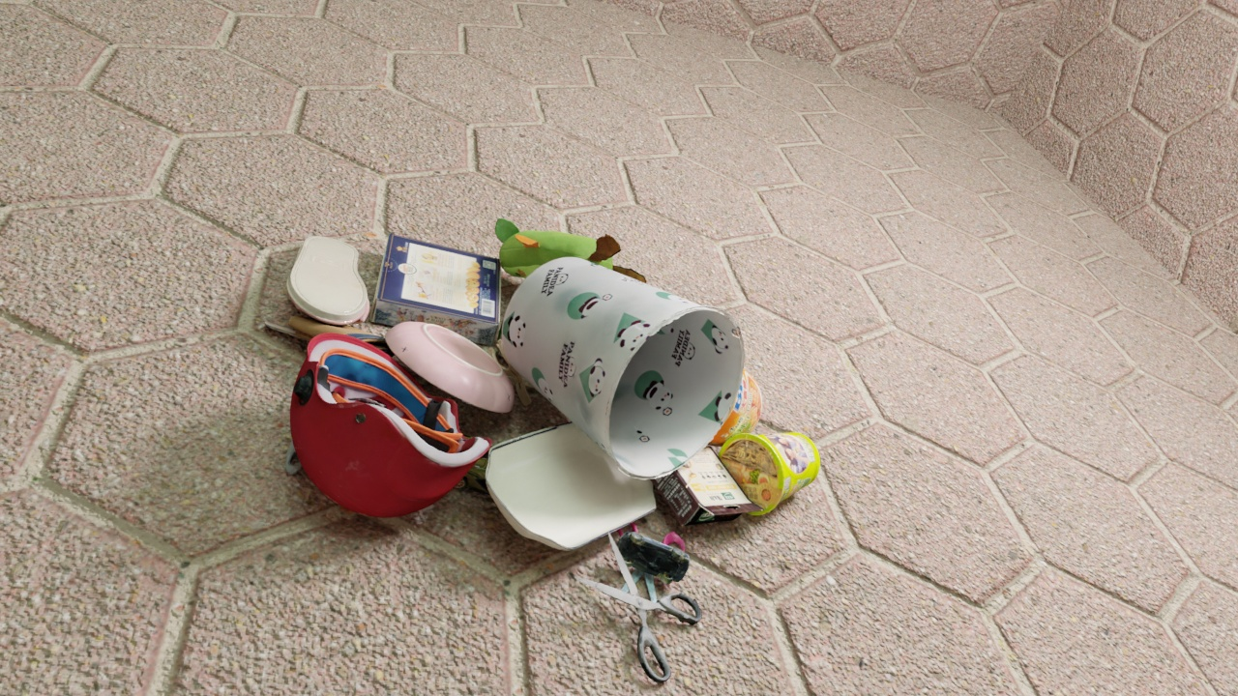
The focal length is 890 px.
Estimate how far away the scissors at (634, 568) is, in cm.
100.8
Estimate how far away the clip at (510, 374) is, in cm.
125.4
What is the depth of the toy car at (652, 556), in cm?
106.2
